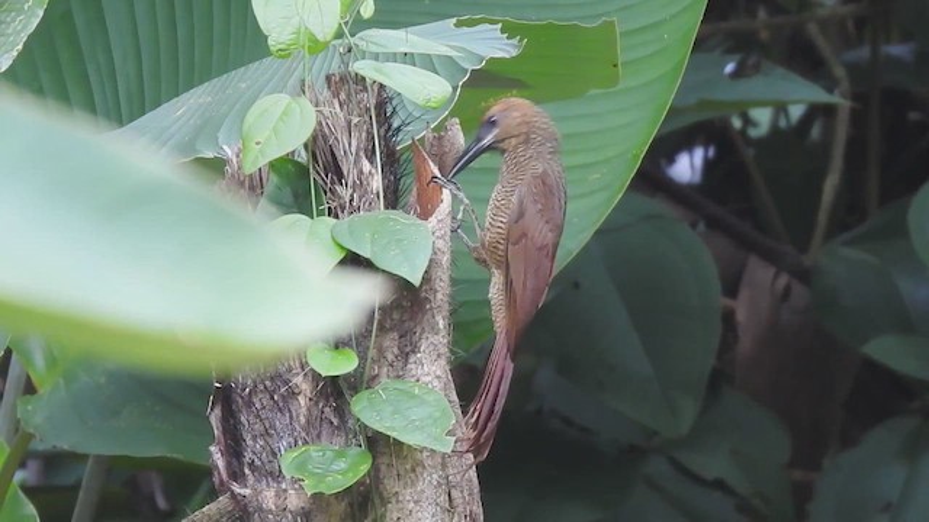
Side to side, the width of the brown bird located at (514, 242) is about 6 centimeters.
From where the picture was taken, the heart-shaped leaf located at (407, 413) is about 104 centimeters away.
The maximum extent of the brown bird located at (514, 242) is roughly 26 centimeters.
Measured end to end, the heart-shaped leaf located at (407, 413) is approximately 6 centimeters.
